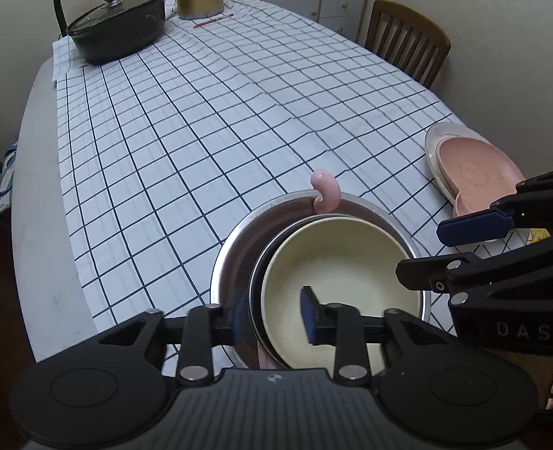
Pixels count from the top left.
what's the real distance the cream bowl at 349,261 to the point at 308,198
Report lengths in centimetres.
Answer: 8
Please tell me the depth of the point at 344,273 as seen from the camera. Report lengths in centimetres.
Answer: 17
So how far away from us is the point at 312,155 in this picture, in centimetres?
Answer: 32
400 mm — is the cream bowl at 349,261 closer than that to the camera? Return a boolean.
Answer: true
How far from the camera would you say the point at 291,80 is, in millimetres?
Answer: 405
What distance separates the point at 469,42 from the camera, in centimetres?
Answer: 64
